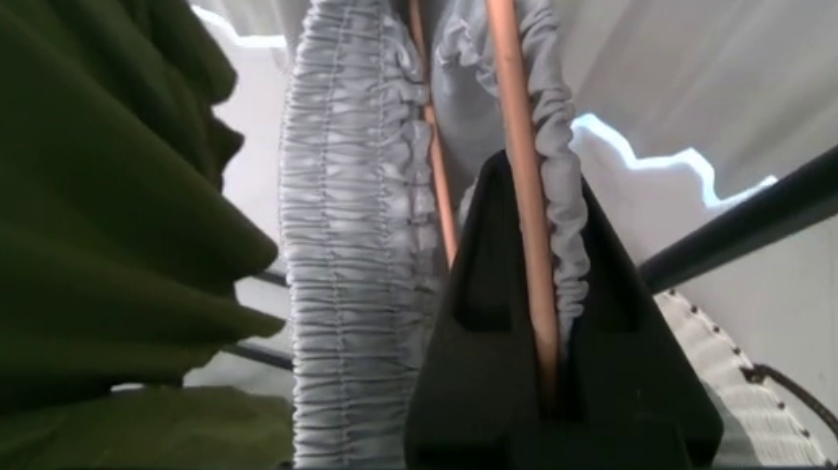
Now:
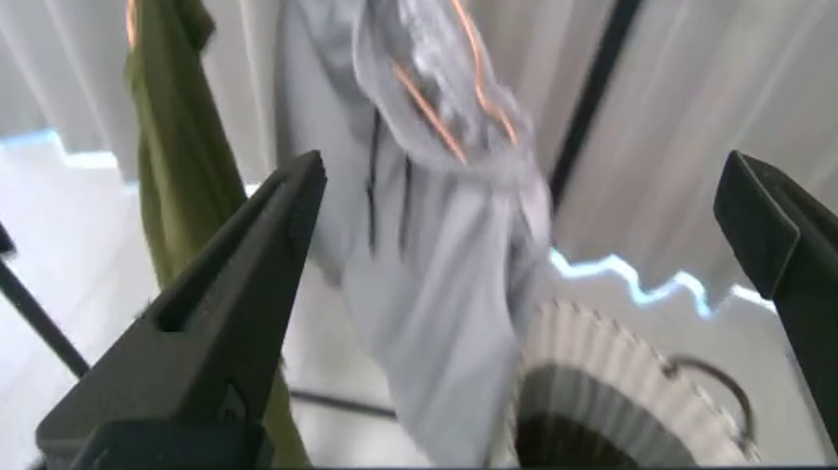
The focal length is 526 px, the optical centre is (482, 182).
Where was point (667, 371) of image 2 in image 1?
[748, 373]
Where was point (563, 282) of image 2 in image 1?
[628, 176]
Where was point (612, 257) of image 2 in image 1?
[688, 151]
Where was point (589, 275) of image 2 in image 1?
[658, 168]
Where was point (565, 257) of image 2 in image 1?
[632, 149]
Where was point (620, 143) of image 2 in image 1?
[734, 38]
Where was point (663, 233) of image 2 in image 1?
[760, 142]
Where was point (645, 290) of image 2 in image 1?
[720, 193]
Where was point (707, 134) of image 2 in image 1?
out of view
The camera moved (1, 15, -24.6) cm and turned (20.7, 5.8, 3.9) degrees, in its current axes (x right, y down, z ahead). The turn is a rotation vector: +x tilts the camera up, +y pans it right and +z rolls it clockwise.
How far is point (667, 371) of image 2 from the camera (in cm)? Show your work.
In image 1: (748, 373)
Lens distortion: small
With the camera's turn undone = (748, 373) rotated by (-20.7, -5.8, -3.9) degrees = (755, 592)
Parallax in y = 592 - 371 = 221 px
Pixels from centre = 592 - 182 = 410 px
Depth = (focal length · move down - pixels from centre · move ahead) / parallax = (526 · 15 - 410 · (-24.6)) / 221 = (7890 - (-10086)) / 221 = 17976 / 221 = 81.3 cm
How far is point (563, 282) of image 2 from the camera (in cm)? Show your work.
In image 1: (628, 176)
Lens distortion: small
With the camera's turn undone = (628, 176) rotated by (-20.7, -5.8, -3.9) degrees = (584, 363)
Parallax in y = 363 - 282 = 81 px
Pixels from centre = 363 - 182 = 181 px
Depth = (focal length · move down - pixels from centre · move ahead) / parallax = (526 · 15 - 181 · (-24.6)) / 81 = (7890 - (-4452.6)) / 81 = 12342.6 / 81 = 152.4 cm
